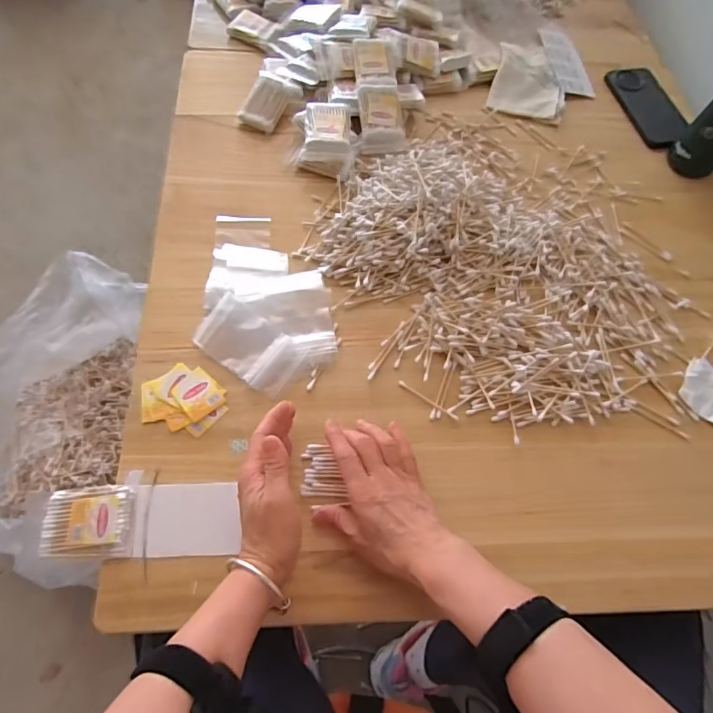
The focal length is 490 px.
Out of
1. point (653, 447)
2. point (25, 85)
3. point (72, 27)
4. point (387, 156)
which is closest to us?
point (653, 447)

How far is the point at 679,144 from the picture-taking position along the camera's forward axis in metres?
0.647

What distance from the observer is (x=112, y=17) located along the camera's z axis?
1.657 m

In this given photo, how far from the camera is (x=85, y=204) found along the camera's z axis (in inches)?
50.72

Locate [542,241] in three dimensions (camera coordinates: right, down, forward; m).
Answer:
(0.219, -0.137, 0.585)

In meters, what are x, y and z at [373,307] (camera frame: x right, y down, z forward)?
(0.019, -0.056, 0.556)

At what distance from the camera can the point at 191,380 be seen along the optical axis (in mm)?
500

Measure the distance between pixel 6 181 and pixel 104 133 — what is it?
292 millimetres

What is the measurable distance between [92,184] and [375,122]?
102.8 centimetres

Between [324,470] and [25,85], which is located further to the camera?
[25,85]

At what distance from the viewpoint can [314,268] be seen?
1.889 ft

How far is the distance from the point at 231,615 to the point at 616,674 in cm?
24.1

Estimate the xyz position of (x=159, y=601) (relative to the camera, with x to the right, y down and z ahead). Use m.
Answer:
(-0.171, 0.212, 0.425)

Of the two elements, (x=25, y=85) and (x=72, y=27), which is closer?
(x=25, y=85)

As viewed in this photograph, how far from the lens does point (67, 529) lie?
1.419ft

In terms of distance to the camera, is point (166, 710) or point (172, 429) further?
point (172, 429)

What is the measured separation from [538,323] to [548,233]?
0.123 meters

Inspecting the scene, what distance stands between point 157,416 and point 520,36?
77.5 cm

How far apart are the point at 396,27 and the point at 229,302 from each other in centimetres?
50.1

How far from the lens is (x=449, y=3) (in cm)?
74.8

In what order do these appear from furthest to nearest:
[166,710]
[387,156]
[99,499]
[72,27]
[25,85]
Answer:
1. [72,27]
2. [25,85]
3. [387,156]
4. [99,499]
5. [166,710]

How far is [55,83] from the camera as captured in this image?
1349mm

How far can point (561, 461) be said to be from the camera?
0.496m
